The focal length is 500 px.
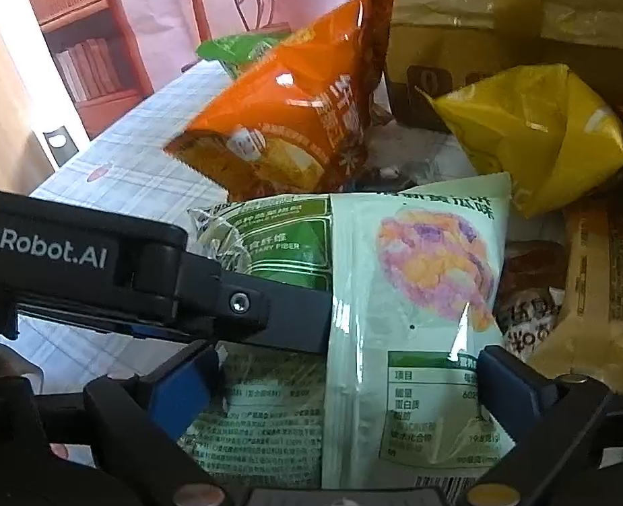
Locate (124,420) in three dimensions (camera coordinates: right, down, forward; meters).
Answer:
(-0.031, 0.028, 0.077)

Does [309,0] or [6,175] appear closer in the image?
[309,0]

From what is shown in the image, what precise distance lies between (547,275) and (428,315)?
12.9cm

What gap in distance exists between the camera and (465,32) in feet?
0.925

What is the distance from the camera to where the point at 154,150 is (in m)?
0.444

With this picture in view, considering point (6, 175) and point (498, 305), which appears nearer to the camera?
point (498, 305)

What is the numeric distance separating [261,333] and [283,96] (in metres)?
0.149

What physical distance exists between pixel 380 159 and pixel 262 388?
24.8cm

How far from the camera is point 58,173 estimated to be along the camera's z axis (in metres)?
0.470

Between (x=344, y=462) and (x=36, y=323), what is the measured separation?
0.891 feet

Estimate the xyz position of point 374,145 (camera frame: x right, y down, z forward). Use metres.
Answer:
(0.046, -0.078, 0.358)

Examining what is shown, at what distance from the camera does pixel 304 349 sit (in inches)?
4.75

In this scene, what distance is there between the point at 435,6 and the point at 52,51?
0.735 m

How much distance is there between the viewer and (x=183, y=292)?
103 millimetres

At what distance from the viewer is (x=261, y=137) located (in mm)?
230

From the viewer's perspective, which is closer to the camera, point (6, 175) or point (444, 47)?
point (444, 47)

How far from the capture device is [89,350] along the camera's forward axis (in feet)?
0.906

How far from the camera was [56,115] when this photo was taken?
1.036 m

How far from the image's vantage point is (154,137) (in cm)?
46.3

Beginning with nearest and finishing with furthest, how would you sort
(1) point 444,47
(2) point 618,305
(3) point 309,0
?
(2) point 618,305, (1) point 444,47, (3) point 309,0

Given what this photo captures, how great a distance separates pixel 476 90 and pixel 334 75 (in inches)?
2.81

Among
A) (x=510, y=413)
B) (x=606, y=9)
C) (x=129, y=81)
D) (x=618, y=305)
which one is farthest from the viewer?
(x=129, y=81)

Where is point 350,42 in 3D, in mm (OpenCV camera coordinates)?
(19, -109, 246)
